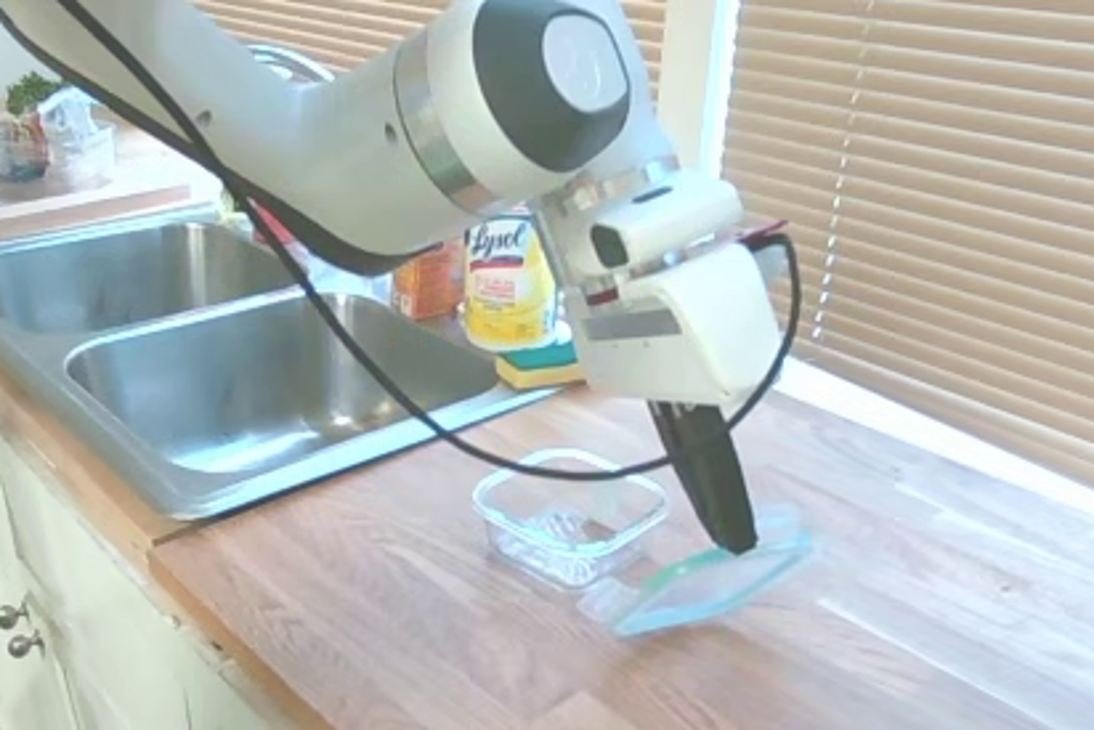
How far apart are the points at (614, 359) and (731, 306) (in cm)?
13.4
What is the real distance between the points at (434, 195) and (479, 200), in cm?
2.1
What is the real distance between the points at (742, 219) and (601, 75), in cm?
9.8
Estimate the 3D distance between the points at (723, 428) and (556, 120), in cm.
21.3
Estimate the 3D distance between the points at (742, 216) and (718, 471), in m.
0.152
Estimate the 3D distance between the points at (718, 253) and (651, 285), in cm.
3.5
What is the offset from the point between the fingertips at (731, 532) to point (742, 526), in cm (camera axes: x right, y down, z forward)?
0.4, -0.4, -0.9
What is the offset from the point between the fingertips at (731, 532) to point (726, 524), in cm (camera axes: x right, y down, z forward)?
-0.6, -0.5, -1.3
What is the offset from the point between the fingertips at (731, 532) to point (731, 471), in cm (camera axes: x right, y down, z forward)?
-0.5, -3.6, -2.2
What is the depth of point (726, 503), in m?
0.612
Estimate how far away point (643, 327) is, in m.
0.579
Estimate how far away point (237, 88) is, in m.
0.482
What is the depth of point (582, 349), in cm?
68.3
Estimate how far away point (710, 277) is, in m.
0.508
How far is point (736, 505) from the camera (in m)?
0.614
